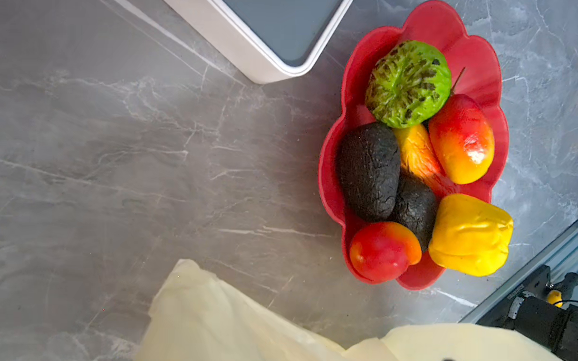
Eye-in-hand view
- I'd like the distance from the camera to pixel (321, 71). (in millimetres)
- around 297 mm
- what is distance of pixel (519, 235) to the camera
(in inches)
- around 19.8 in
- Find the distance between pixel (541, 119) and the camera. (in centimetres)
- around 48.4 cm
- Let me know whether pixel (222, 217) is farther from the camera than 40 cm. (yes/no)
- no
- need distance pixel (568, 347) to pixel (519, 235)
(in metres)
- around 0.158 m
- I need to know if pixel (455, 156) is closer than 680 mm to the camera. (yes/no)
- yes
